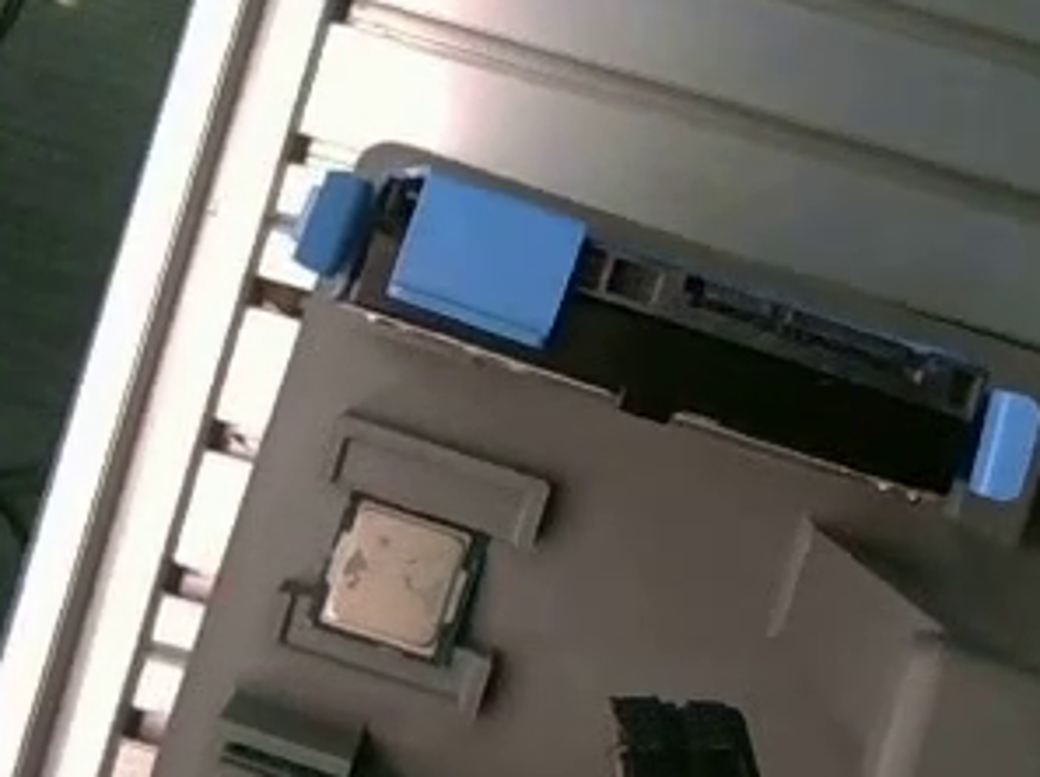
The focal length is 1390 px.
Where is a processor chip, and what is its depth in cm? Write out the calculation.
Position in the image: (397, 582)
Edge pixels: (330, 559), (461, 598)
Size in the image = √((461 - 330)² + (598 - 559)²) = 137 px
Physical size ≈ 3.5 cm
Distance = focal length · physical size / size in the image = 1390 · 3.5 / 137 = 35.5 cm
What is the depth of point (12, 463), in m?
1.206
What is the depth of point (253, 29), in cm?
38.2
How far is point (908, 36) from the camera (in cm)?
37.9
